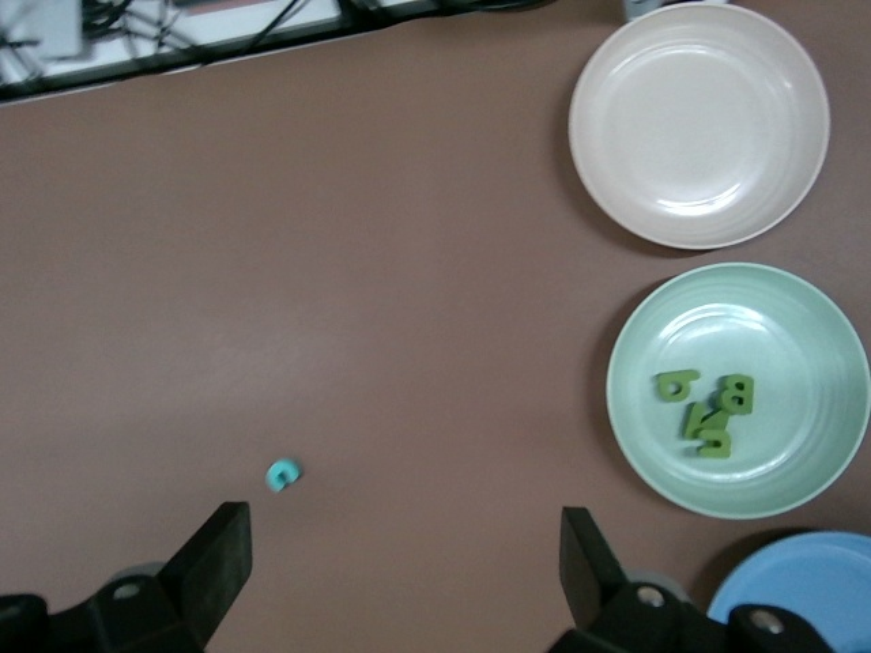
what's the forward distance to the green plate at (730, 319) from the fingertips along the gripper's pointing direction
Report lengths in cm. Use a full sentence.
Ignoring sideways offset, the green plate at (730, 319) is ahead of the fingertips along the gripper's pointing direction by 26.8 centimetres.

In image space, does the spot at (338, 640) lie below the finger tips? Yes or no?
Yes.

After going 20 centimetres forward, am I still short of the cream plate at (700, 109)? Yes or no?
yes

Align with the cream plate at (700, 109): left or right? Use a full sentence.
To reach the cream plate at (700, 109), the hand has to go right.

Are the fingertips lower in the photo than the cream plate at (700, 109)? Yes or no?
Yes.

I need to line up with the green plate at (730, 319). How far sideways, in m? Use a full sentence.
Measured sideways from the fingers, the position of the green plate at (730, 319) is 0.246 metres to the right.

